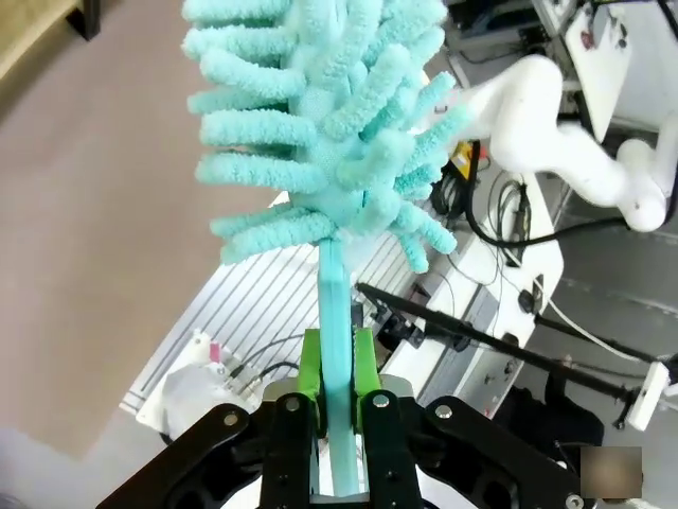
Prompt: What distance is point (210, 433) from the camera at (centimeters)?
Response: Roughly 9.4cm.

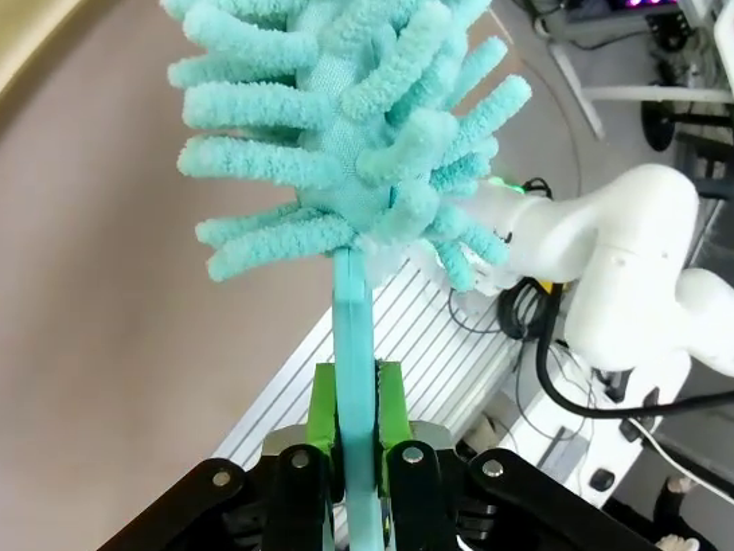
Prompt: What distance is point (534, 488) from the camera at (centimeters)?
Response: Roughly 9.4cm.

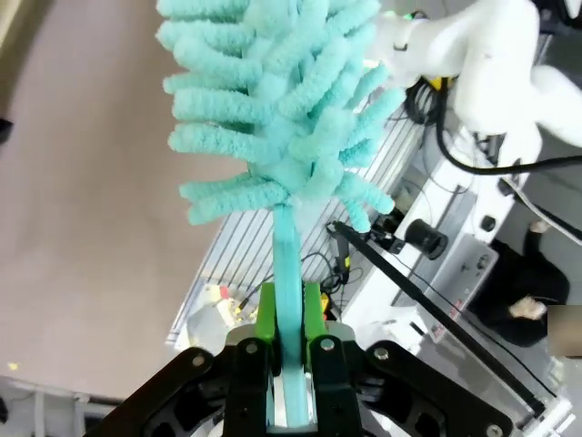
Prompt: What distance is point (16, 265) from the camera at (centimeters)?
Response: Roughly 42.3cm.

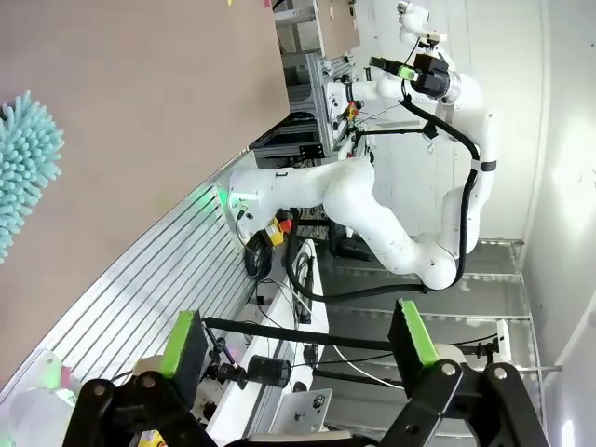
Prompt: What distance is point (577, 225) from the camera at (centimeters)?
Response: Roughly 229.5cm.

